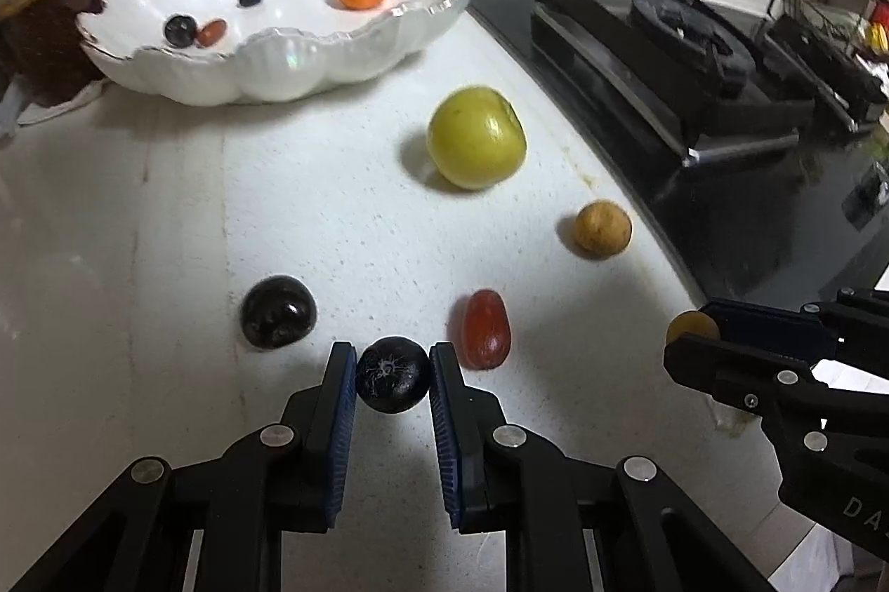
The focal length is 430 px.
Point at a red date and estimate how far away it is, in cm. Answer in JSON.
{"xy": [484, 337], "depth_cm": 15.3}
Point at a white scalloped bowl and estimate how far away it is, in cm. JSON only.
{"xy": [285, 48], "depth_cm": 17.6}
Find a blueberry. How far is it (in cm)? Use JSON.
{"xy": [180, 29], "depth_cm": 26.8}
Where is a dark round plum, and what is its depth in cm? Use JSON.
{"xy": [394, 374], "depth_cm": 11.5}
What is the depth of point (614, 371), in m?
0.157
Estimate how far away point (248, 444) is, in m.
0.076
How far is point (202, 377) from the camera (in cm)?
15.5
